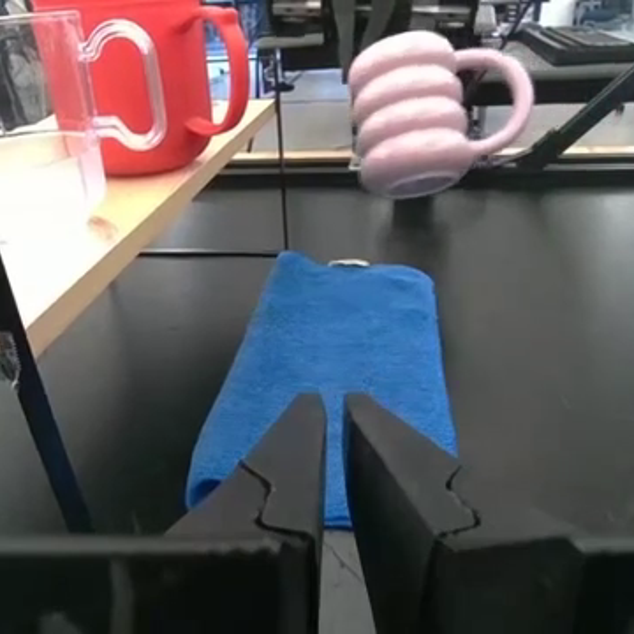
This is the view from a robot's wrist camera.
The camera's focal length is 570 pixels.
What's the offset between my fingertips and the red mug, per axis of my own frame, in millimeters? Roughly is fine. Answer in JSON. Count right and up and forward as positive.
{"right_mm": -59, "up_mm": 59, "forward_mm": 137}
What's the offset between my fingertips and the handle at x=113, y=29, per axis of my own frame, in millimeters? Roughly is fine. Answer in JSON. Use signs: + is right and up and forward.
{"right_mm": -70, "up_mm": 85, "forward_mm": 126}
